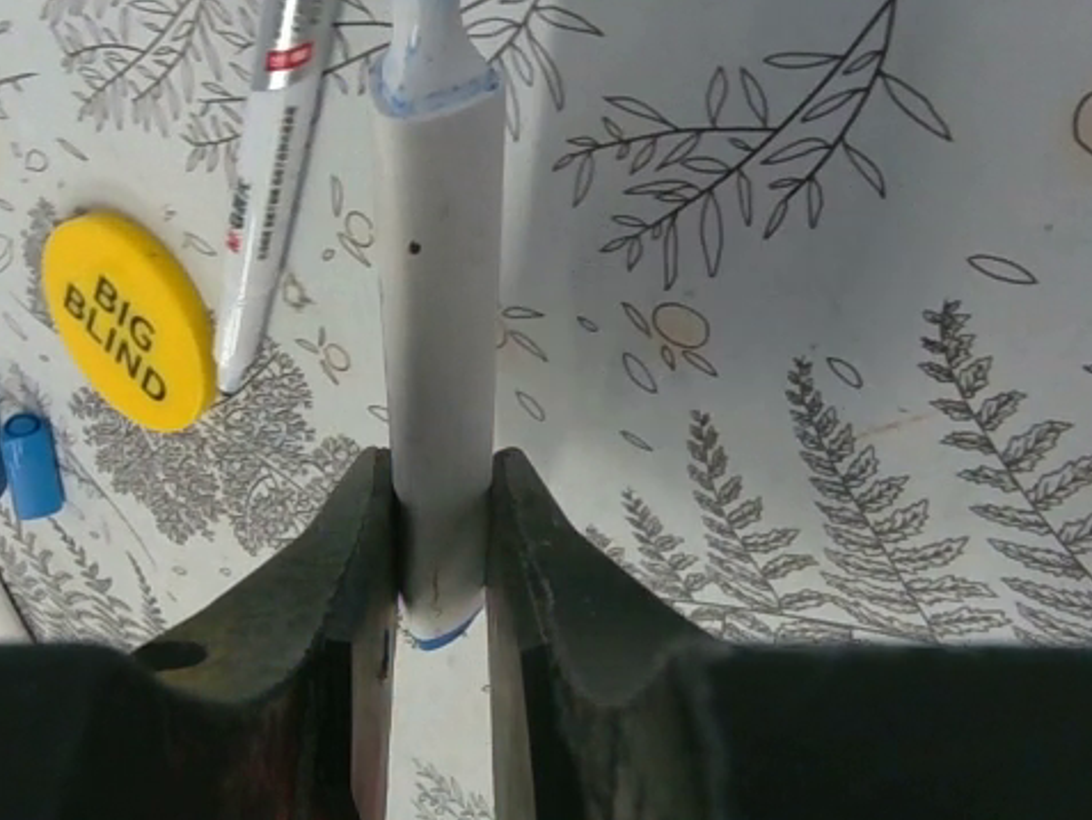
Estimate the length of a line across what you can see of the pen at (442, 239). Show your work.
Physical span ≈ 1.2 cm
Edge pixels: (382, 242), (501, 237)
Span in the image = √((501 - 382)² + (242 - 237)²) = 119 px
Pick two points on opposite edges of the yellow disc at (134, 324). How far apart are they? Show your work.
Physical span ≈ 4.8 cm
Edge pixels: (67, 223), (196, 417)
Span in the image = √((196 - 67)² + (417 - 223)²) = 233 px
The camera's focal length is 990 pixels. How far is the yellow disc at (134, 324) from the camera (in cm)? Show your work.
Depth = focal length · physical span / span in the image = 990 · 4.8 / 233 = 20.4 cm
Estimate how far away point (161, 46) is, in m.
0.170
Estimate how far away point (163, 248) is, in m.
0.196
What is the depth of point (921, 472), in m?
0.125
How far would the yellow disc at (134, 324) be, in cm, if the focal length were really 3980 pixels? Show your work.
Depth = focal length · physical span / span in the image = 3980 · 4.8 / 233 = 82.0 cm
